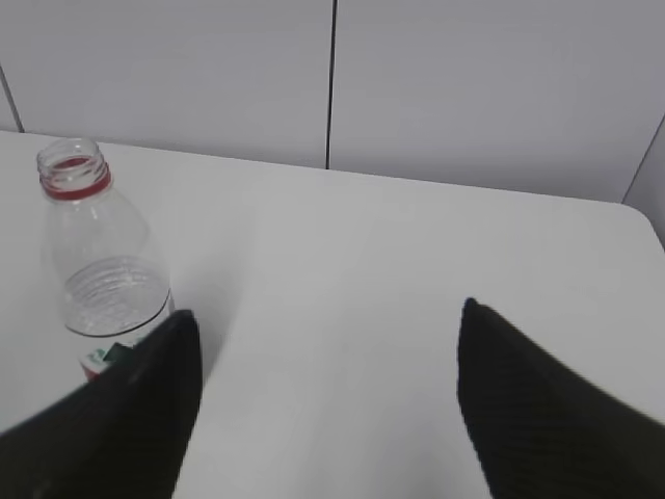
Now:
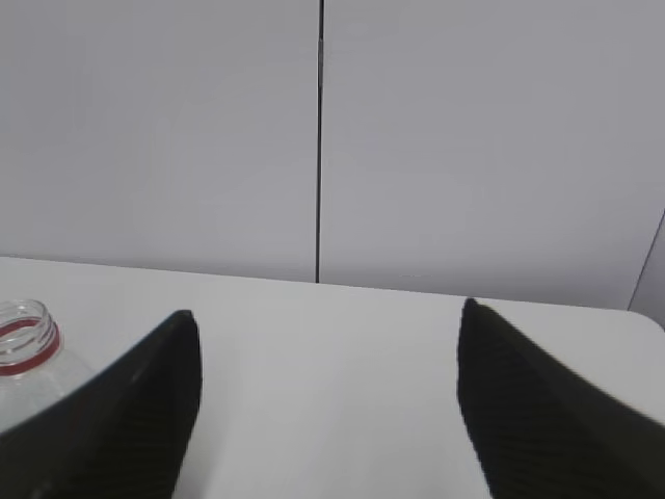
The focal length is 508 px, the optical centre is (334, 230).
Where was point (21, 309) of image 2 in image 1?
[76, 147]
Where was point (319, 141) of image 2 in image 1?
[333, 22]
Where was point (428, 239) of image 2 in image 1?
[436, 127]
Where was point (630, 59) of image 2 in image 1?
out of view
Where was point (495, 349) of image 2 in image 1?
on the gripper
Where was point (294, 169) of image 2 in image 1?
[308, 52]
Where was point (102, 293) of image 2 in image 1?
[124, 170]
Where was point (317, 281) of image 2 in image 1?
[327, 166]
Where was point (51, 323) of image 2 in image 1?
[103, 162]
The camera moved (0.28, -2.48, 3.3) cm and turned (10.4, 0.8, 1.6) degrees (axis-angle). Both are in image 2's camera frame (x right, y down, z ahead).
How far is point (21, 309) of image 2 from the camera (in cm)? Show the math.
Match in image 1: (76, 147)
Lens distortion: small
Corrected for the turn = (76, 147) rotated by (-10.4, -0.8, -1.6) degrees = (69, 247)
Parallax in y = 247 - 309 = -62 px
Pixels from centre = 247 - 230 = 17 px
Depth = (focal length * move down - pixels from centre * move ahead) / parallax = (508 * (-2.48) - 17 * 3.3) / (-62) = (-1259.84 - 56.1) / (-62) = -1315.94 / (-62) = 21.2 cm
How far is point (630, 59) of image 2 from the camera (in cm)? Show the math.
Match in image 1: out of view, so can't triangulate
Depth by eye ~ 48.7 cm
